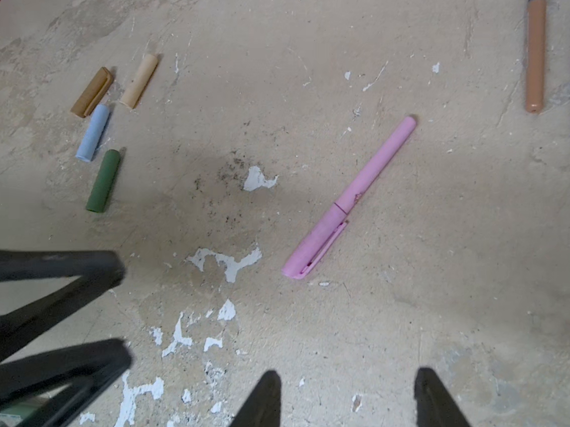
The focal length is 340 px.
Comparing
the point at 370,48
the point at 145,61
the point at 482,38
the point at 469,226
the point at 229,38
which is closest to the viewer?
the point at 469,226

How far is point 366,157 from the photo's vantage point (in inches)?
9.67

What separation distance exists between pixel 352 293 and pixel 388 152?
9.5 centimetres

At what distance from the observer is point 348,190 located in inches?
9.23

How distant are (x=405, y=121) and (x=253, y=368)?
0.19 metres

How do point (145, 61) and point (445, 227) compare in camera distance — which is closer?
point (445, 227)

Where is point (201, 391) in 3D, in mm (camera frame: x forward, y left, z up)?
(259, 56, -117)

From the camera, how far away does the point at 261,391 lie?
0.09m

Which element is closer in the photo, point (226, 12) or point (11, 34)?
point (226, 12)

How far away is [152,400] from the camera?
27.6 centimetres

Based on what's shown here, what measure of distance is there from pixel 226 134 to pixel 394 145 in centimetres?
15.5

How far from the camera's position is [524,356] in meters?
0.17

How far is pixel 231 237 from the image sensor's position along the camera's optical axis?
282 millimetres

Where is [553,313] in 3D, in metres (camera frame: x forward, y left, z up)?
(0.167, -0.148, -0.053)

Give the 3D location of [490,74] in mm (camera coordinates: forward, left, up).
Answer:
(216, -147, 93)

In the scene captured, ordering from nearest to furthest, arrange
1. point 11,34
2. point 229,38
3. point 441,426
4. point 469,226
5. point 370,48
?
point 441,426
point 469,226
point 370,48
point 229,38
point 11,34

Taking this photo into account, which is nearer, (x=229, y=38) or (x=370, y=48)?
(x=370, y=48)

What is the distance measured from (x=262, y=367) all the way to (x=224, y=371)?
30 millimetres

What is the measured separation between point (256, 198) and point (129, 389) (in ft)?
0.54

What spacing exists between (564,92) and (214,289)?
280 millimetres

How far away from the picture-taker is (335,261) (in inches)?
9.29

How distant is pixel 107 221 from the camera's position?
35.2cm

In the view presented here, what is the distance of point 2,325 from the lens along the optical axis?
7.11 inches
